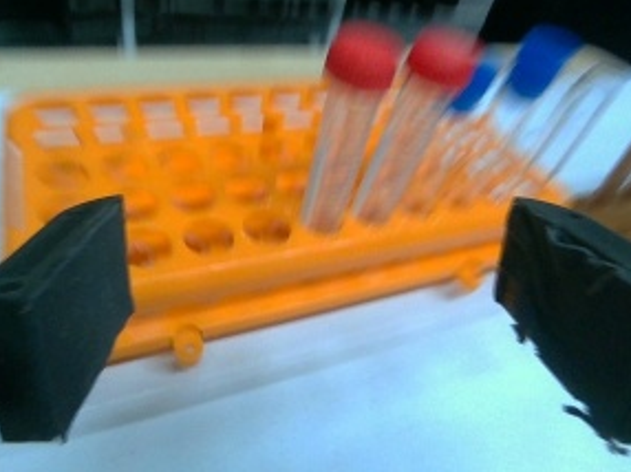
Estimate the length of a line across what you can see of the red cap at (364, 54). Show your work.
Real size ≈ 2.1 cm
Edge pixels: (331, 43), (395, 65)
Size in pixels = √((395 − 331)² + (65 − 43)²) = 68 px
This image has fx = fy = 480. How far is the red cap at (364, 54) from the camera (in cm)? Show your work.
Depth = focal length × real size / size in pixels = 480 × 2.1 / 68 = 14.8 cm
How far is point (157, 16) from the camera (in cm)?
194.8
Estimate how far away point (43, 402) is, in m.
0.064
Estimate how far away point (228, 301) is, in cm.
18.2
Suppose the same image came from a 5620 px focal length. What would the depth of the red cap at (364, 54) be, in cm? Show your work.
Depth = focal length × real size / size in pixels = 5620 × 2.1 / 68 = 173.6 cm
